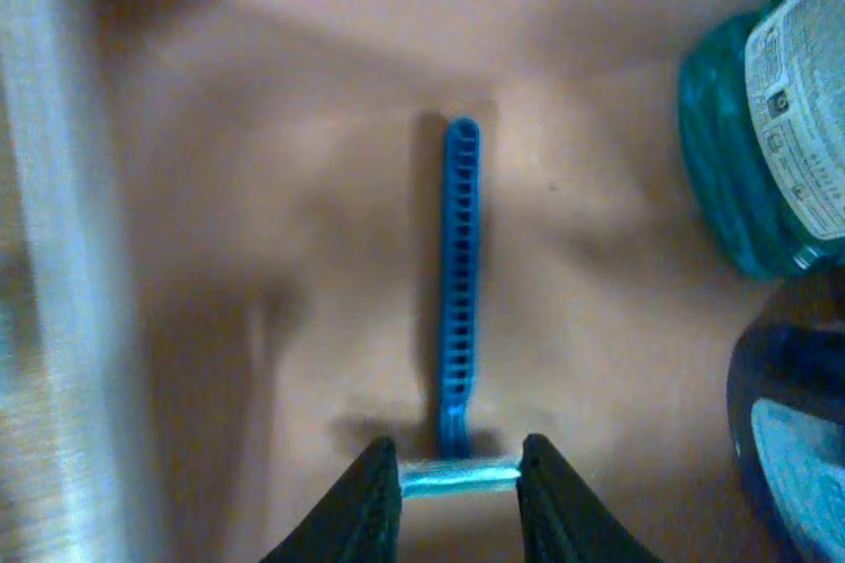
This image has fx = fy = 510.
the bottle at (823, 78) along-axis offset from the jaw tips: 50 mm
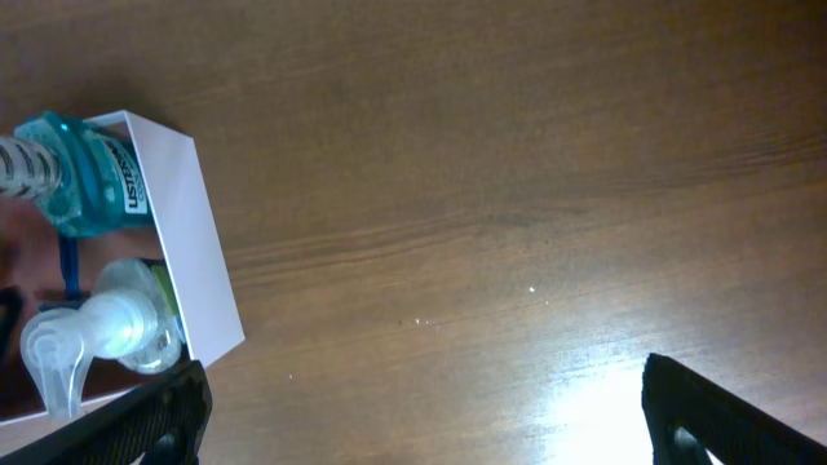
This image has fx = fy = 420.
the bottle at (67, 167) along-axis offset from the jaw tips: 164 mm
